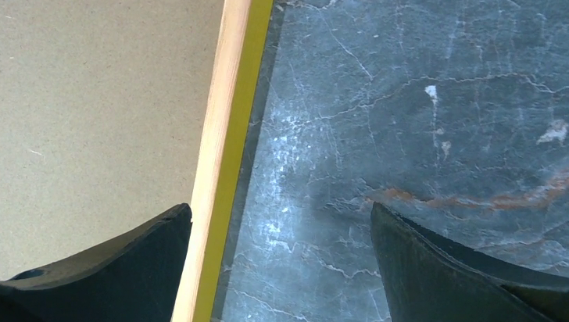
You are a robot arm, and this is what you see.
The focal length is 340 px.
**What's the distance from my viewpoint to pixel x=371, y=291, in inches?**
It's about 6.6 in away.

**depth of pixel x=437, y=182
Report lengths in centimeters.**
That's 15.0 cm.

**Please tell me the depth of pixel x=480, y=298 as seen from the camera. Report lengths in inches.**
It's 2.6 in away.

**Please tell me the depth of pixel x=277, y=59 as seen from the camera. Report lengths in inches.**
It's roughly 7.0 in from the lens.

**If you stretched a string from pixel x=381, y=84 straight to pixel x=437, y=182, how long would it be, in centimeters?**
Around 5.1 cm.

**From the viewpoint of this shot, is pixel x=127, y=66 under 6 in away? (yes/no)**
No

